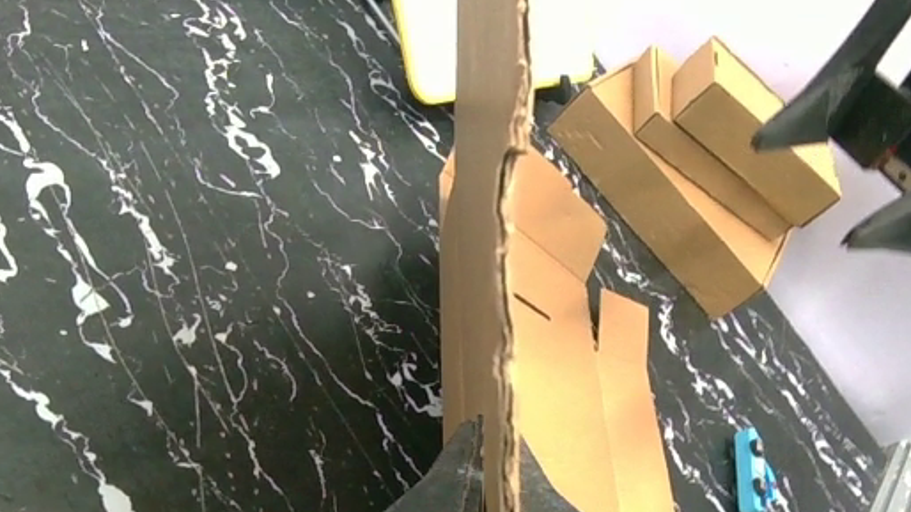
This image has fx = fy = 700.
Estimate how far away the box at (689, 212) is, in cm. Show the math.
True size ≈ 25.7 cm
Opposite edges: (583, 93), (760, 292)
Size in the image = √((760 - 583)² + (292 - 93)²) = 266 px
Distance from the camera = focal length × true size / size in the image = 700 × 25.7 / 266 = 67.6 cm
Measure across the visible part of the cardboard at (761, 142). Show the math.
True size ≈ 20.1 cm
Opposite edges: (681, 66), (829, 206)
Size in the image = √((829 - 681)² + (206 - 66)²) = 204 px
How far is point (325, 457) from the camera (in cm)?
38.0
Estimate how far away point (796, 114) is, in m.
0.43
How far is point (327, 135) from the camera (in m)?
0.50
